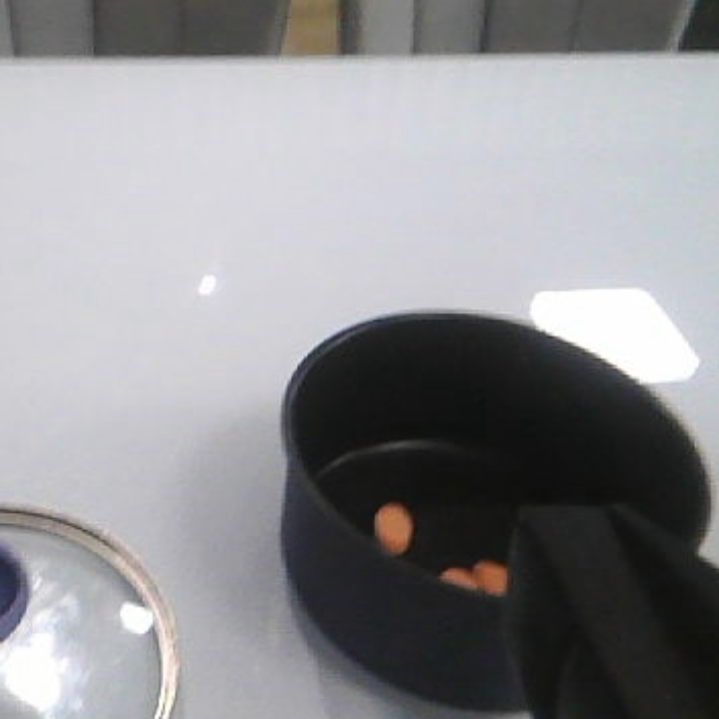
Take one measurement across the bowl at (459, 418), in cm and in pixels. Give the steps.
Real size ≈ 16.6 cm
Edge pixels: (316, 622), (599, 358)
Apparent size = √((599 − 316)² + (622 − 358)²) = 387 px
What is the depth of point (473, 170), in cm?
76.0
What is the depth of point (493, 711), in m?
0.396
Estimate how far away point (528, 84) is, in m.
0.887
